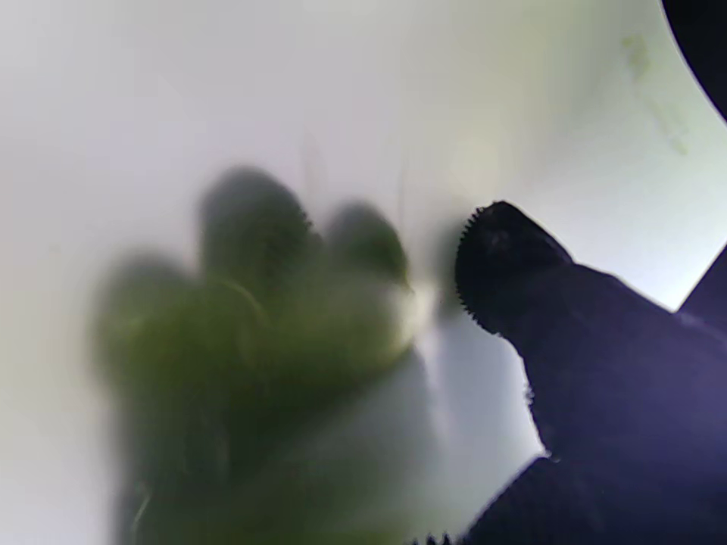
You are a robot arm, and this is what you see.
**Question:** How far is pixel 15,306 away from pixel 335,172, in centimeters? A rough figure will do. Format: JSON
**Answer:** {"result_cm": 6}

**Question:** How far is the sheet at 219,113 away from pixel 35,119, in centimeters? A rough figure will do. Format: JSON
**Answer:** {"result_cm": 3}

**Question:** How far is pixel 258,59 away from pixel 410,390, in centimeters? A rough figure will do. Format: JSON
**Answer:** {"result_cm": 8}

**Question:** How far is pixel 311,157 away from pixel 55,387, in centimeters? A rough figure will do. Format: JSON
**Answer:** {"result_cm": 6}

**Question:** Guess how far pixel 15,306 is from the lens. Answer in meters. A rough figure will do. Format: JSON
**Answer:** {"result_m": 0.07}

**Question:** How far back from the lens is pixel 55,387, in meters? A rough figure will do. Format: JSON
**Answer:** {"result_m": 0.07}

